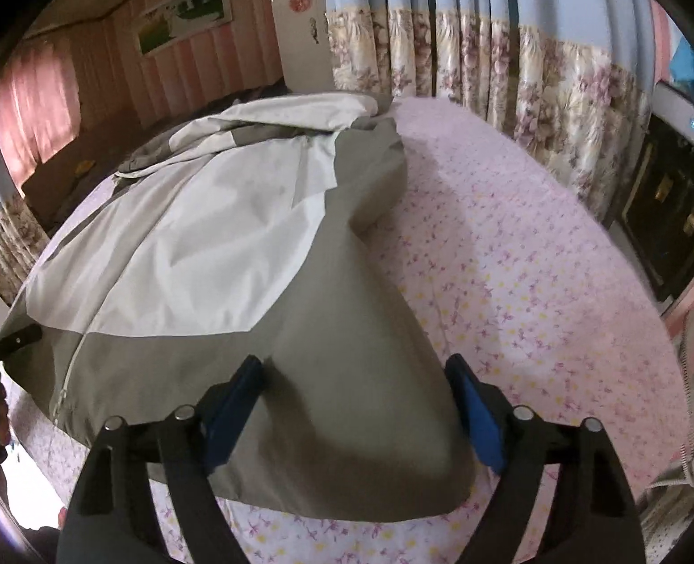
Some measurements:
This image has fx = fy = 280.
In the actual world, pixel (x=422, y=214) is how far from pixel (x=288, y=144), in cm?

22cm

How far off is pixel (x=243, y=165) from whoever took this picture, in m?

0.28m

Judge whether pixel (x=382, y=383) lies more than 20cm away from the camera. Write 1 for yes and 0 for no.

0

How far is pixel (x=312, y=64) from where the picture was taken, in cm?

192cm

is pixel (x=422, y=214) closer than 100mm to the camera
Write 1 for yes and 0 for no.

0

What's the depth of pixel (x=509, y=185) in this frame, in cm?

21cm

